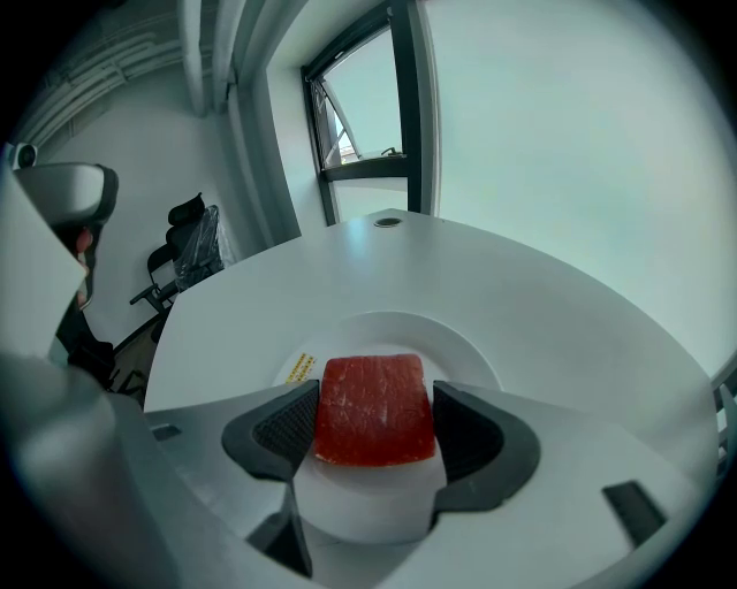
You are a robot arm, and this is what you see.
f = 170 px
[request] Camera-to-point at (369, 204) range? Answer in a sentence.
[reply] The camera is 0.99 m from the point at (369, 204).
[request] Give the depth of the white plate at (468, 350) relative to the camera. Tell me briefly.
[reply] Roughly 0.11 m from the viewpoint.
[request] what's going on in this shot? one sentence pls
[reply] Two dark gripper fingers hold a red block over a white plate on a white table, with a window and a black office chair in the background.
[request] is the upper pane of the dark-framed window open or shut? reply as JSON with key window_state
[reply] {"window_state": "open"}
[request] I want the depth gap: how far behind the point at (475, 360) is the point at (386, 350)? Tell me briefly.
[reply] Estimated 0.02 m.
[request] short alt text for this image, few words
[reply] Gripper holding red block above plate
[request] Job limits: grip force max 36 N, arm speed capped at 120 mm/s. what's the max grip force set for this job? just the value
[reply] 36 N
